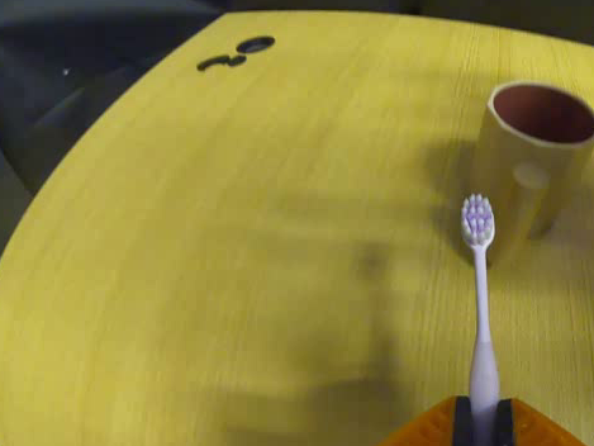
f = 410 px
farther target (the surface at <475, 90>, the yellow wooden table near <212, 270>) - The surface at <475, 90>.
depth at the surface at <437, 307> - 0.24 m.
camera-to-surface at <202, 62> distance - 0.50 m.
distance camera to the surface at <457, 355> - 0.22 m.
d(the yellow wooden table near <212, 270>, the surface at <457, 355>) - 0.18 m.
